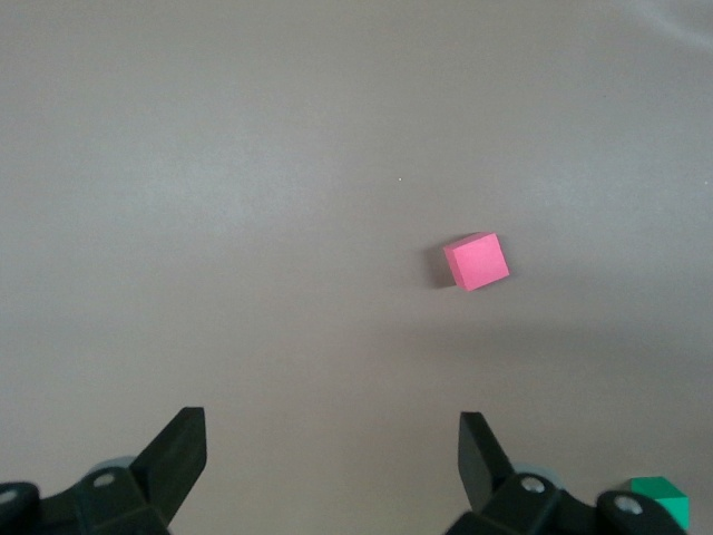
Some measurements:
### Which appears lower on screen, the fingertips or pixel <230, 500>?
pixel <230, 500>

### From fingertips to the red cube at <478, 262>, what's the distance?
~0.432 meters

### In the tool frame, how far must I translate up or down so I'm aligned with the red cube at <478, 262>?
up: 0.040 meters

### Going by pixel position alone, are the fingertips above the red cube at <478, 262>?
no

